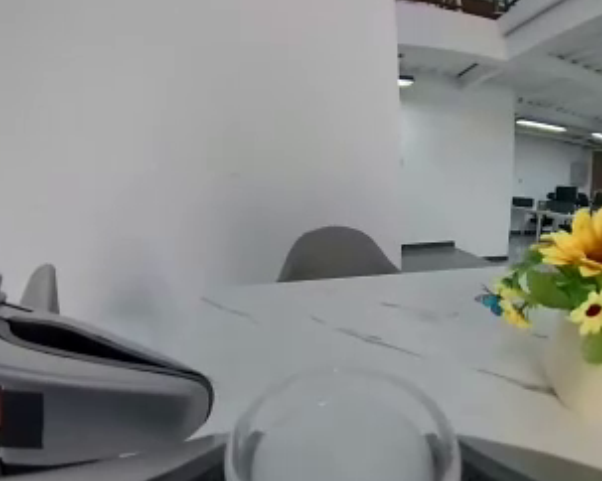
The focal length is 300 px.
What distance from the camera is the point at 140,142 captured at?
1.319 metres

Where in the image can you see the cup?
(338,478)

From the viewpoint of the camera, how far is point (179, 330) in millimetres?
411

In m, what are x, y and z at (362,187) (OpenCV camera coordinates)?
(0.281, -0.249, 1.387)

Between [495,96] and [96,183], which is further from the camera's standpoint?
[495,96]

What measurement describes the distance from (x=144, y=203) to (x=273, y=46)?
0.907m

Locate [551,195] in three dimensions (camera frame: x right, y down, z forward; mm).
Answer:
(4524, -1006, 4492)

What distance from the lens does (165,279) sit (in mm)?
1420

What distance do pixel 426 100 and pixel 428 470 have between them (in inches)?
182.46

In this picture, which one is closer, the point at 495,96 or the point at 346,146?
the point at 346,146

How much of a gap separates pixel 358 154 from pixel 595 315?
51.28 inches

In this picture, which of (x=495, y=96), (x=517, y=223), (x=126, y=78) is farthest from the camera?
(x=517, y=223)

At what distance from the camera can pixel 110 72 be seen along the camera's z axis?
1.257 metres

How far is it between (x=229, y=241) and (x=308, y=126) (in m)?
0.630

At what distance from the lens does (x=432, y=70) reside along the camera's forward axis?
3691 mm

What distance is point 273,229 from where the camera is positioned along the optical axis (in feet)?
4.607

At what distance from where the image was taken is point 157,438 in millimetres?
92

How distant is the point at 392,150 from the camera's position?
1372 millimetres
